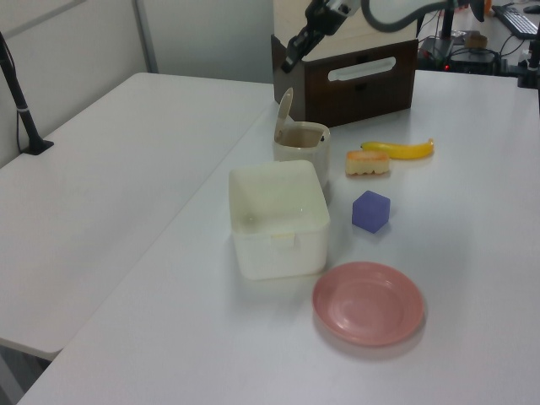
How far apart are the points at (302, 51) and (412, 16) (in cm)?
27.5
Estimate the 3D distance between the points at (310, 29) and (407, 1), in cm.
23.1
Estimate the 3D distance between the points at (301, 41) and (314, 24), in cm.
4.0
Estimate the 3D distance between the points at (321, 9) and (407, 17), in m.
0.20
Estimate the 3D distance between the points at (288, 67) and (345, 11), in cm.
18.9
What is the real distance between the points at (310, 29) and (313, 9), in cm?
3.8
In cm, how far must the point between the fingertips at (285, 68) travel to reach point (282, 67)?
1.4
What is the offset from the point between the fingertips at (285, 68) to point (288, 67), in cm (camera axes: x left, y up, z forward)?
-0.7, -0.2, -1.6
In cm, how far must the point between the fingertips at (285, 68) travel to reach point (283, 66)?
1.8
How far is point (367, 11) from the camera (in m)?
0.86
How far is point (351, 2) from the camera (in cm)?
95.4
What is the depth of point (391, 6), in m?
0.83
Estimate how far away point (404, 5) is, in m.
0.83
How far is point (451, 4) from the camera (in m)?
0.82
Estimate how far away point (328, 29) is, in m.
1.01
